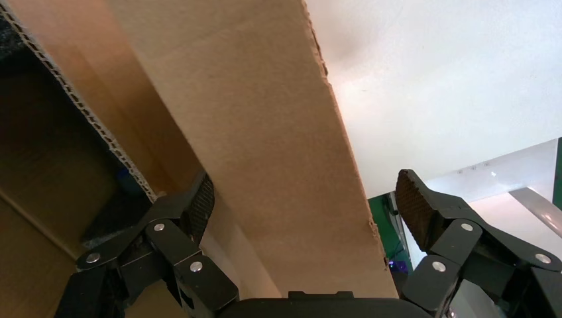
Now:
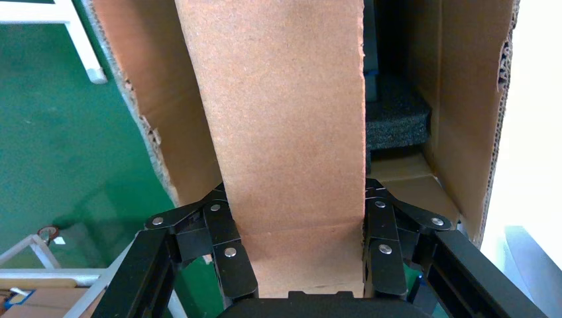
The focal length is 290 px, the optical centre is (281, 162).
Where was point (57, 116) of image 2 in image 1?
out of view
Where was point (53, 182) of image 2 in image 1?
out of view
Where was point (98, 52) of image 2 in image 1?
out of view
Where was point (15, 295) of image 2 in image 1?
out of view
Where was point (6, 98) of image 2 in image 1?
out of view
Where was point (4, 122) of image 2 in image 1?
out of view
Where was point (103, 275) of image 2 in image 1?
out of view
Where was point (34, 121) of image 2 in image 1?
out of view
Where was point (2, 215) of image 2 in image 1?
out of view
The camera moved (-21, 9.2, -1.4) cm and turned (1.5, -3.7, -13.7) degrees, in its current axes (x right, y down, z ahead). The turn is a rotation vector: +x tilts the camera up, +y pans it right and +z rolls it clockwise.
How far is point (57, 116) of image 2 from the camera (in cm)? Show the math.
Match in image 1: out of view, so can't triangulate
Depth ≈ 130.4 cm
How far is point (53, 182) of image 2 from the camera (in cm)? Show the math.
Match in image 1: out of view, so can't triangulate
Depth ≈ 152.3 cm
